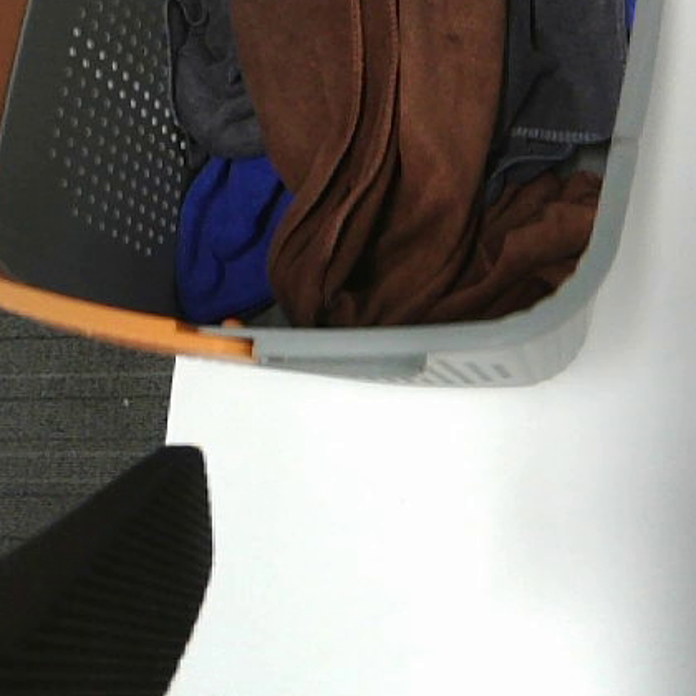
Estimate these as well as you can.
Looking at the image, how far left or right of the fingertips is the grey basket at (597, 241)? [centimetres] 4.7 centimeters to the right
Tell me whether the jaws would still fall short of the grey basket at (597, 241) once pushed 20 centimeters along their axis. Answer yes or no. no
